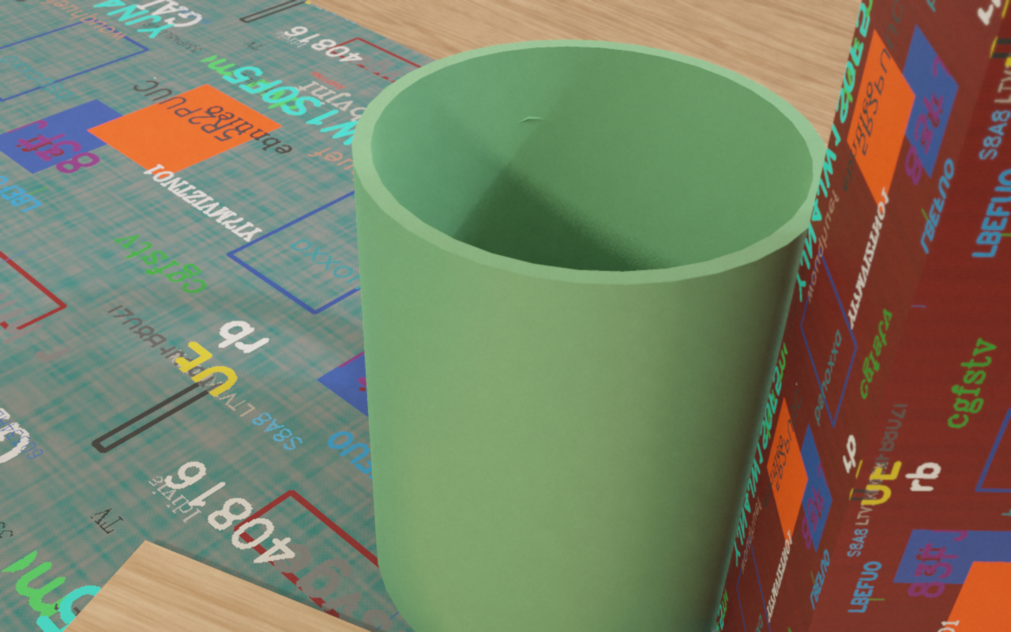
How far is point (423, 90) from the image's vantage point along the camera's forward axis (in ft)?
0.667

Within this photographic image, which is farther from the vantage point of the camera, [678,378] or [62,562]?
[62,562]

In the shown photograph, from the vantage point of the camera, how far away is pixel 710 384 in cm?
17.2

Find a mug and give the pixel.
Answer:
(562, 378)

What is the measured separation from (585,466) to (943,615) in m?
0.055

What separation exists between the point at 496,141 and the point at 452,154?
0.033 feet

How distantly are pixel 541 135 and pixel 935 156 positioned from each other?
0.113 metres

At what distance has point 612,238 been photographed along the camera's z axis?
0.783ft

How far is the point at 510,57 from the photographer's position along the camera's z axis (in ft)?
0.695

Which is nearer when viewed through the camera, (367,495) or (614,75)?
(614,75)

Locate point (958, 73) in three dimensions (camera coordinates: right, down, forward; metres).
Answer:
(0.045, -0.024, 0.114)

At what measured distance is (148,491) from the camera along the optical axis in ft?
0.823

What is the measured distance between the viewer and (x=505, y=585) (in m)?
0.198

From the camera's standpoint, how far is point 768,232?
0.207 meters

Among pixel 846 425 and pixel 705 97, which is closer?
pixel 846 425

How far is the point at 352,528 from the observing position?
0.245 meters

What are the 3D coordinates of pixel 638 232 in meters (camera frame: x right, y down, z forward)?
(0.028, -0.017, 0.235)

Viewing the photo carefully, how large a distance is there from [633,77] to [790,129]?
0.035 m
